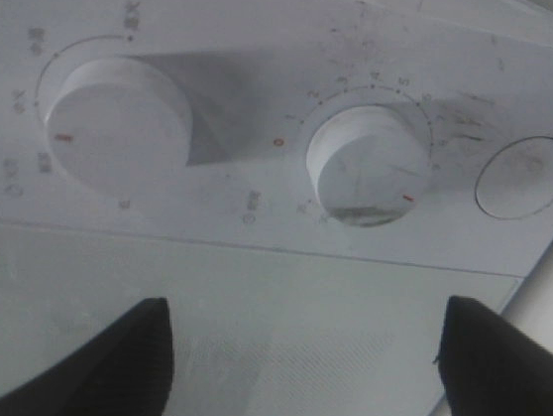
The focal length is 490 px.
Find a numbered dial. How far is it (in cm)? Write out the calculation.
Location: (369, 165)
Edges: (329, 120), (402, 215)
Span in the image = √((402 - 329)² + (215 - 120)²) = 120 px
Actual span ≈ 3.9 cm
Depth = focal length × actual span / span in the image = 490 × 3.9 / 120 = 15.9 cm
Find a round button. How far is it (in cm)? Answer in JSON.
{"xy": [522, 177], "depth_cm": 18.1}
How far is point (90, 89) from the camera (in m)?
0.125
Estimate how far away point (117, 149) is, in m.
0.135
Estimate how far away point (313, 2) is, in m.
0.136
